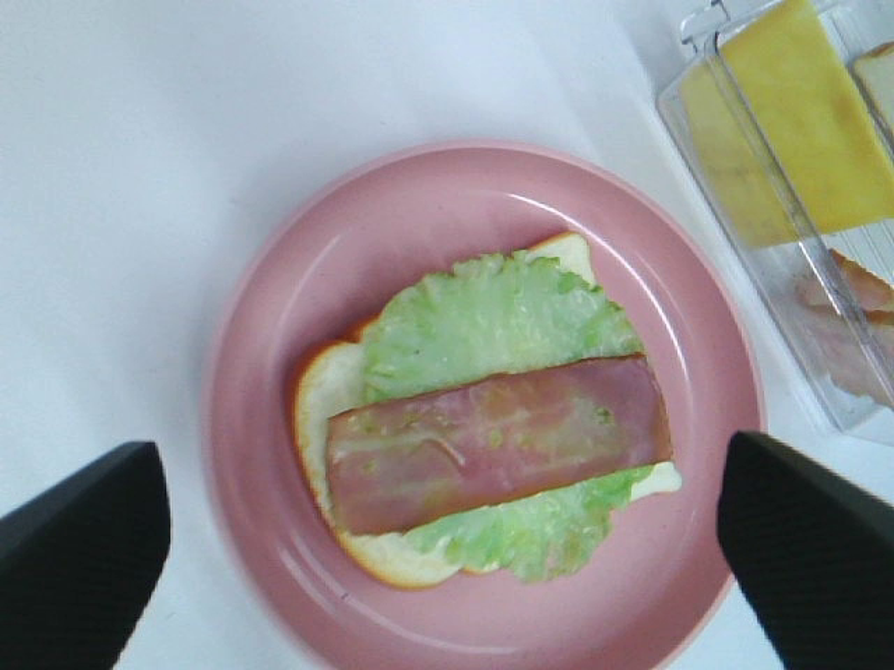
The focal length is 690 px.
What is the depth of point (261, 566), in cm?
23.3
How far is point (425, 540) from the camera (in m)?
0.241
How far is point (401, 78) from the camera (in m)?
0.279
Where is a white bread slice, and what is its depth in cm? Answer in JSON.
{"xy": [330, 383], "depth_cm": 23.9}
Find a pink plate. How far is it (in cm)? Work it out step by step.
Position in the image: (421, 210)
Edge pixels: (207, 406), (761, 406)
Span in the image = 761 - 207 = 554 px
Real span ≈ 20.7 cm
Distance from the camera = focal length * real span / span in the image = 690 * 20.7 / 554 = 25.8 cm
